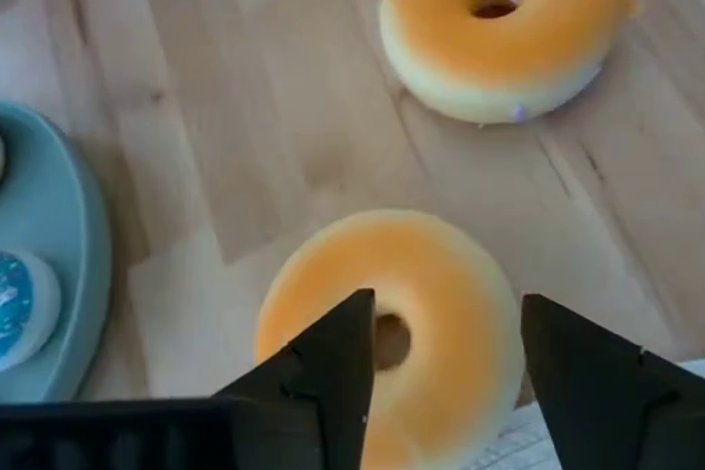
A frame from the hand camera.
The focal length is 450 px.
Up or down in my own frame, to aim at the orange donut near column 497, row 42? Up
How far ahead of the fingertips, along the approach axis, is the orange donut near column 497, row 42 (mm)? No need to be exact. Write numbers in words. Fifty-nine millimetres
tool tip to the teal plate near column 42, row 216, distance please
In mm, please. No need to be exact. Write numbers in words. Two hundred one millimetres
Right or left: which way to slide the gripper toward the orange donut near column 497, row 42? Right
